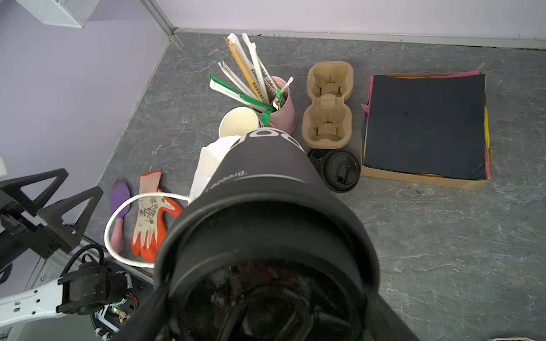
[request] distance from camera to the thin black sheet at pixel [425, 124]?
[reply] 494 millimeters
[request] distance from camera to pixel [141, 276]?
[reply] 600 millimeters
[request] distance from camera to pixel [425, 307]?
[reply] 453 millimeters
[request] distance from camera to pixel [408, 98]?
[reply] 515 millimeters
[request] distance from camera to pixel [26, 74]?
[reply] 551 millimeters
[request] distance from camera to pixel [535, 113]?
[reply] 504 millimeters
